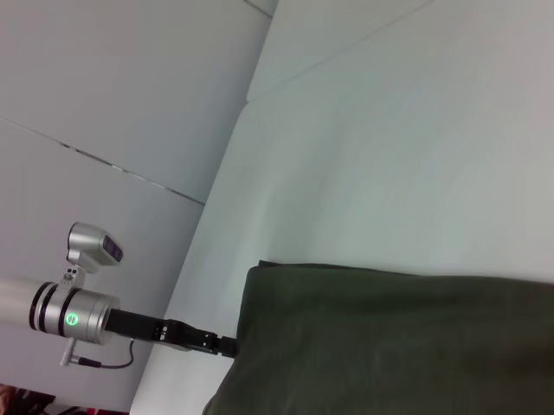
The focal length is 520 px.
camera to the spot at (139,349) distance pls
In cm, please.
99.2 cm
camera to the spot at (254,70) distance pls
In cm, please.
108.3 cm
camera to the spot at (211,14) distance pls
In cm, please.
103.6 cm
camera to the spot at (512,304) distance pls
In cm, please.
32.0 cm
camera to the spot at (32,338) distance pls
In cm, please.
91.9 cm
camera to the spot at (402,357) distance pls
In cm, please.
37.6 cm
